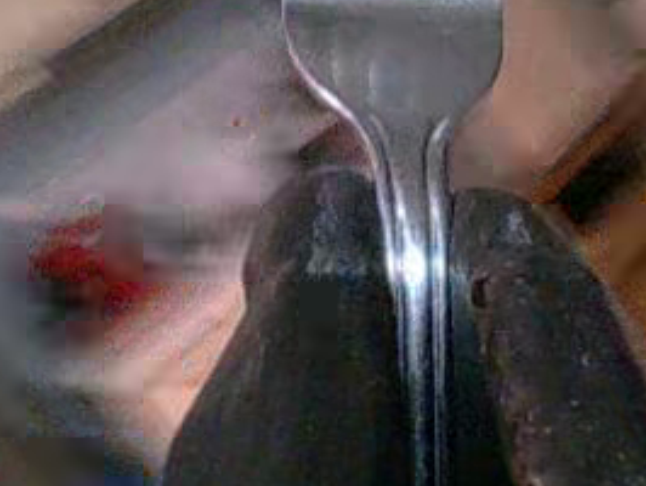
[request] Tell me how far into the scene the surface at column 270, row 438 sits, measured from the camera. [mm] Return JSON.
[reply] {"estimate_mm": 62}
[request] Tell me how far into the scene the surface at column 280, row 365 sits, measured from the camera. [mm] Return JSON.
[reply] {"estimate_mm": 67}
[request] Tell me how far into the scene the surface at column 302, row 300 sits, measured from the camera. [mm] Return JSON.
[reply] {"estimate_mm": 73}
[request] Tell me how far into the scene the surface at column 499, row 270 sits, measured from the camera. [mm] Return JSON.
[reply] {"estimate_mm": 75}
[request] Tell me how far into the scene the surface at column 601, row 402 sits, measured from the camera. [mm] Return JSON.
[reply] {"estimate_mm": 62}
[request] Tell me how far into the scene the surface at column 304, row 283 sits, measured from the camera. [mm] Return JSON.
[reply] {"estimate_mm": 75}
